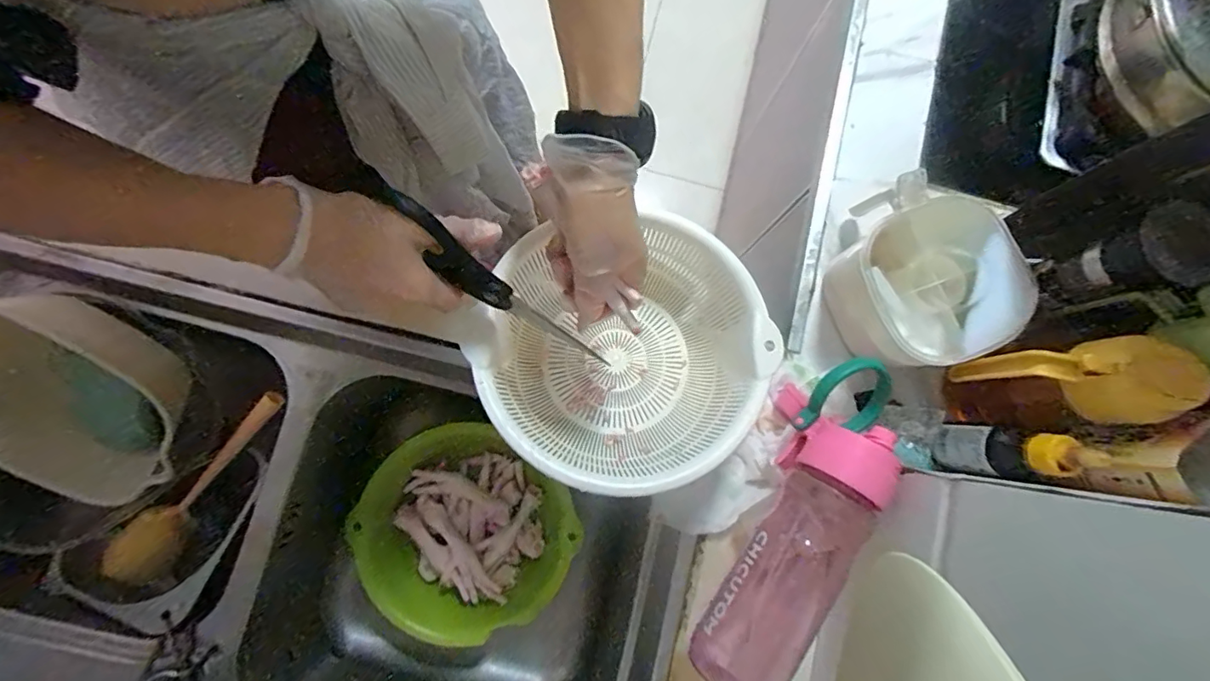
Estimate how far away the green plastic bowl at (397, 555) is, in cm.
63.8
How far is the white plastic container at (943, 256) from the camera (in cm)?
49.9
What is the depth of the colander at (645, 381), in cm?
47.1
